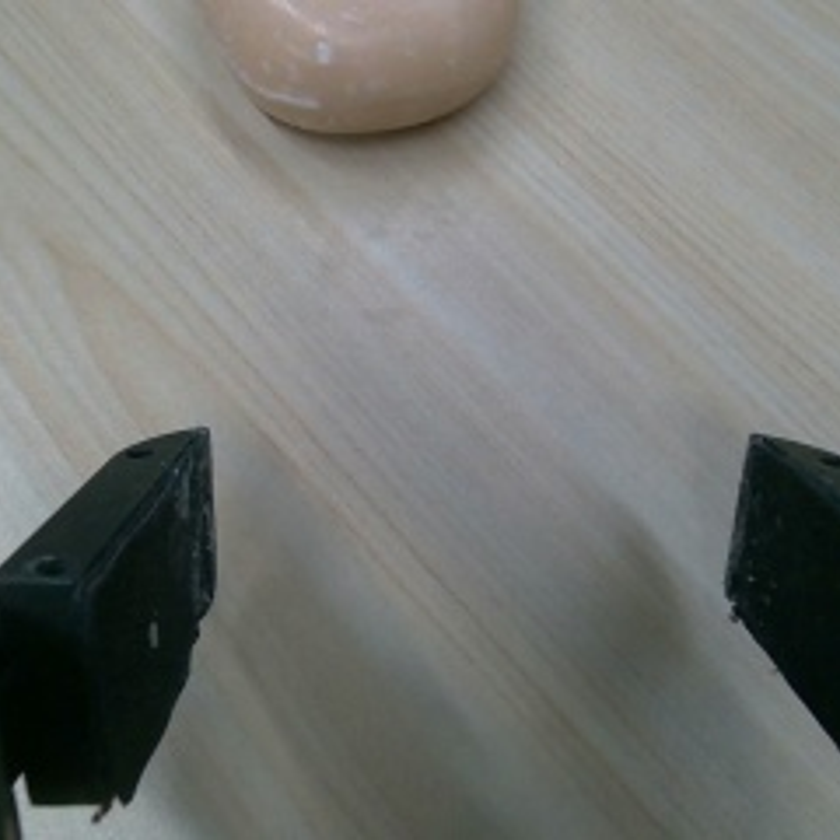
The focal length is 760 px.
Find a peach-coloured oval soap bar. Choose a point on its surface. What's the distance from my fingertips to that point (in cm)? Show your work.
Where the fingertips would meet: at (457, 478), depth ≈ 11.2 cm
Peach-coloured oval soap bar: at (351, 64), depth ≈ 12.3 cm
Forward = object depth - fingertip depth = 12.3 - 11.2 = 1.1 cm
Right of the fingertips ≈ -1.6 cm
Down from the fingertips ≈ -6.6 cm
Straight-line distance = sqrt(forward^2 + right^2 + down^2) = sqrt(1.1^2 + (-1.6)^2 + (-6.6)^2) = 6.9 cm
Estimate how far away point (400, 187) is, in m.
0.13
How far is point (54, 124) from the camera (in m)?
0.14
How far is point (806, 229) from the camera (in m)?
0.14
